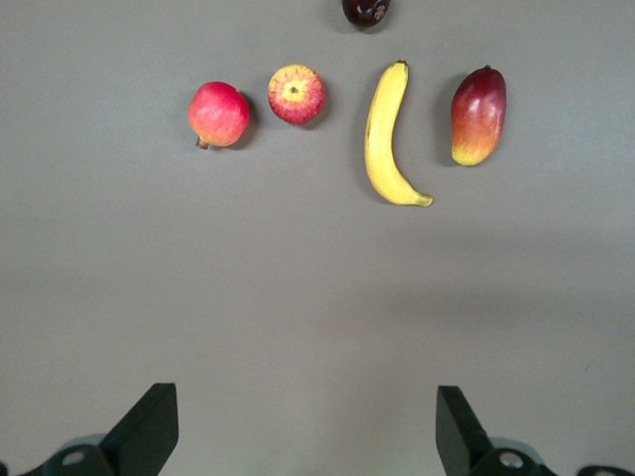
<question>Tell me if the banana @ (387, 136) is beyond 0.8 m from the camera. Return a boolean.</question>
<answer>false</answer>
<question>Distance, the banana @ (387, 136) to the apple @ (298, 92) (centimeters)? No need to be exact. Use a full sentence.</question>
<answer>The distance of the banana @ (387, 136) from the apple @ (298, 92) is about 13 cm.</answer>
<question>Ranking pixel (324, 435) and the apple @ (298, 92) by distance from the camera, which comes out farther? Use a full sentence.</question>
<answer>Between pixel (324, 435) and the apple @ (298, 92), the more distant from the lens is pixel (324, 435).</answer>
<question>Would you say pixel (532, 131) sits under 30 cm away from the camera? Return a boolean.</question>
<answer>false</answer>
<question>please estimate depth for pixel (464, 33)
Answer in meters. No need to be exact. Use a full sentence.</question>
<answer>The distance from the camera to pixel (464, 33) is 0.57 m.</answer>
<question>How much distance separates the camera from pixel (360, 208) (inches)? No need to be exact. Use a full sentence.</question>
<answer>The distance between the lens and pixel (360, 208) is 24 in.</answer>
